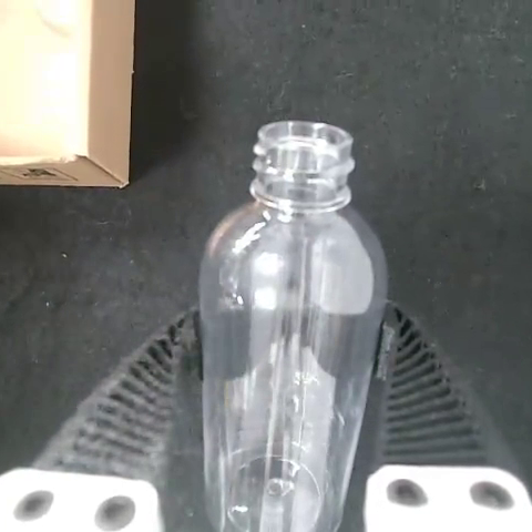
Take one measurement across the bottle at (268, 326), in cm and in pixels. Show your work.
True size ~ 4.4 cm
Opposite edges: (201, 326), (379, 326)
Apparent size = 379 - 201 = 178 px
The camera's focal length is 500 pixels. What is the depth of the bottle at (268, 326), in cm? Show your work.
Distance = focal length * true size / apparent size = 500 * 4.4 / 178 = 12.4 cm
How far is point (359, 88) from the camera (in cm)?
22.1
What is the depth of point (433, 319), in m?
0.22
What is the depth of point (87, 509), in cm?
7.5
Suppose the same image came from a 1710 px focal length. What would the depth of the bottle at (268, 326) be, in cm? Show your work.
Distance = focal length * true size / apparent size = 1710 * 4.4 / 178 = 42.3 cm
